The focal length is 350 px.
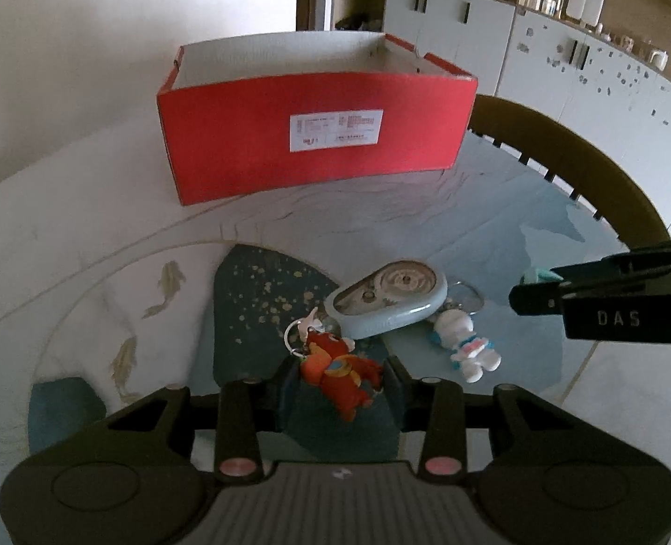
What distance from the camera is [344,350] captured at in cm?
15.3

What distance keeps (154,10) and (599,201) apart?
117.5 centimetres

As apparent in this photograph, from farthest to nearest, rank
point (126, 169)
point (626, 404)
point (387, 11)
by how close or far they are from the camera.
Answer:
point (387, 11)
point (126, 169)
point (626, 404)

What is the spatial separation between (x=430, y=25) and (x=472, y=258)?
2.152 m

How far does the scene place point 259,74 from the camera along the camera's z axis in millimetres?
384

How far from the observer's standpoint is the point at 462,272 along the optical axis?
0.803 feet

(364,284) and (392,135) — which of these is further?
(392,135)

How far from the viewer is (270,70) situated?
0.384 metres

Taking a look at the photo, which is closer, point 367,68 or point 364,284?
point 364,284

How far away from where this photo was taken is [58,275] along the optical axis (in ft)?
0.725

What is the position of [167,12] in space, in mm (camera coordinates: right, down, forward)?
(-505, -778, 734)

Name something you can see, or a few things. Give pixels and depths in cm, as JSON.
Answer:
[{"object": "red box", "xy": [317, 132], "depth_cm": 26.5}, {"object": "table", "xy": [88, 249], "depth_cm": 24.2}]

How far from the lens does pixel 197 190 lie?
272mm

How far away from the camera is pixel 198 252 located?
0.244m

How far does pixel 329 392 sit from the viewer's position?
0.133m

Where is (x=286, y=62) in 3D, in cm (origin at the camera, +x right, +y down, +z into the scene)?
(-6.3, -26.7, 38.3)

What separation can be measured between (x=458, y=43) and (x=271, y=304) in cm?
210.8

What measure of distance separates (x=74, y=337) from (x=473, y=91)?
1.234ft
